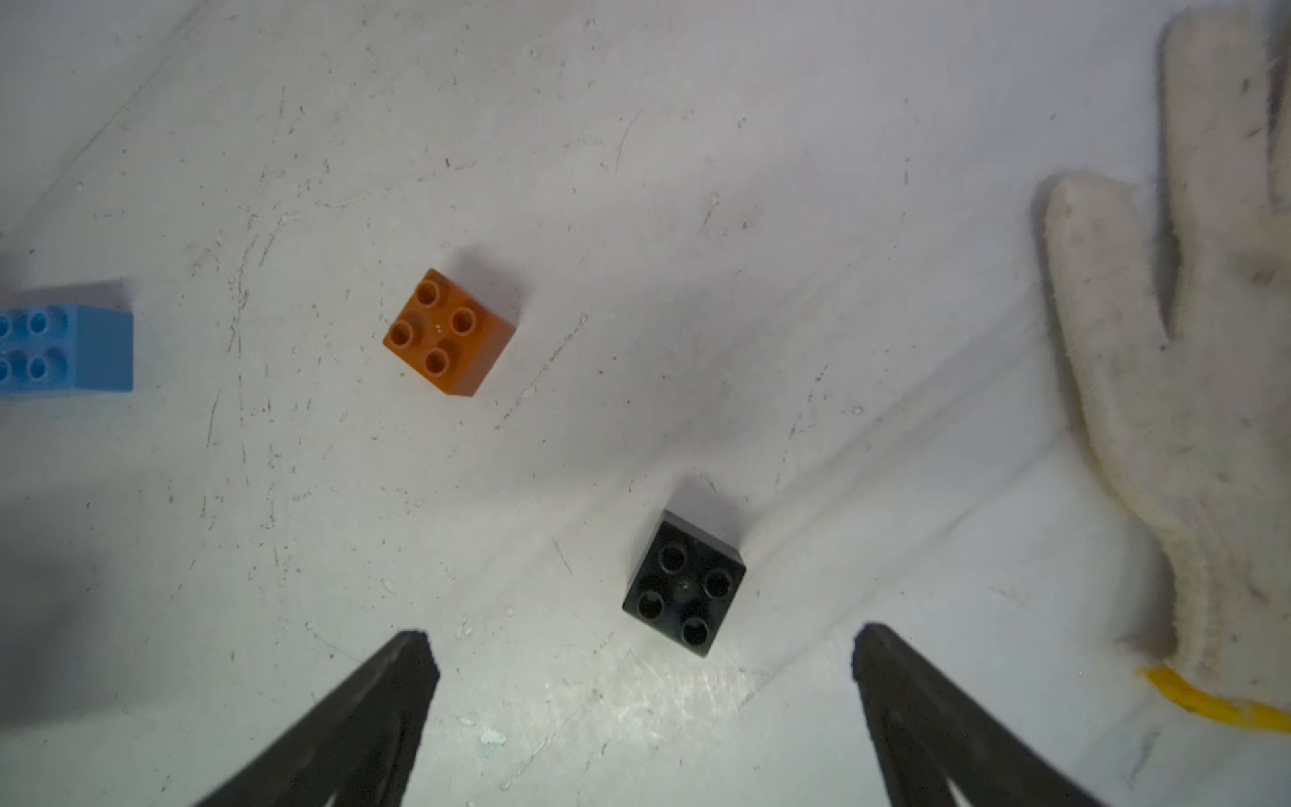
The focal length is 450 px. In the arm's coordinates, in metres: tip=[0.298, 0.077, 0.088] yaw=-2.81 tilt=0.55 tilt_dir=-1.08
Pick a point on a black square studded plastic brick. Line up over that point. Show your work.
Black square studded plastic brick: pixel (683, 590)
Going straight down, the gripper lands at: (656, 571)
Error right in the image ≈ 0.009 m
Error up in the image ≈ -0.005 m
Image right, in the arm's axes = (cos(yaw), sin(yaw)) = (cos(-2.81), sin(-2.81)) = (-0.946, -0.326)
Image up, in the arm's axes = (-sin(yaw), cos(yaw)) = (0.326, -0.946)
Move = error right × image right + error up × image up = 0.009 × (-0.946, -0.326) + (-0.005) × (0.326, -0.946) = (-0.010, 0.002) m
Target = tip + move = (0.298, 0.077) + (-0.010, 0.002) = (0.288, 0.079) m
Length of the move = √((-0.010)² + 0.002²) = 0.010 m
Lined up to begin with (within 0.02 m)? 0.010 < 0.02, so yes
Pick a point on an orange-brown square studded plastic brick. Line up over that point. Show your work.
Orange-brown square studded plastic brick: pixel (450, 337)
Going straight down, the gripper lands at: (656, 571)
Error right in the image ≈ -0.074 m
Error up in the image ≈ 0.075 m
Image right, in the arm's axes = (cos(yaw), sin(yaw)) = (cos(-2.81), sin(-2.81)) = (-0.946, -0.326)
Image up, in the arm's axes = (-sin(yaw), cos(yaw)) = (0.326, -0.946)
Move = error right × image right + error up × image up = -0.074 × (-0.946, -0.326) + 0.075 × (0.326, -0.946) = (0.094, -0.047) m
Target = tip + move = (0.298, 0.077) + (0.094, -0.047) = (0.392, 0.030) m
Length of the move = √(0.094² + (-0.047)²) = 0.105 m
Lined up to begin with (within 0.02 m)? 0.105 ≥ 0.02, so no
